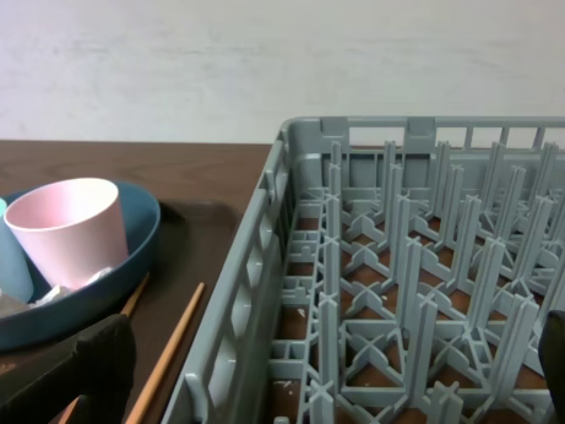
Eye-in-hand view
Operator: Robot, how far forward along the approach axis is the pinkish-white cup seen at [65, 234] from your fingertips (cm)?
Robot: Looking down the gripper's axis, the fingertips are behind the pinkish-white cup seen at [65, 234] by 17 cm.
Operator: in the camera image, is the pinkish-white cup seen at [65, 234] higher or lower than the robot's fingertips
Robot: The pinkish-white cup seen at [65, 234] is higher in the camera image.
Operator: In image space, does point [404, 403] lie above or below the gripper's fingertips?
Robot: Point [404, 403] appears below the gripper's fingertips in the photo.
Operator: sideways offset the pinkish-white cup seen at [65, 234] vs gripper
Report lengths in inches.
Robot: The lateral offset of the pinkish-white cup seen at [65, 234] from the gripper fingertips is 8 in left.
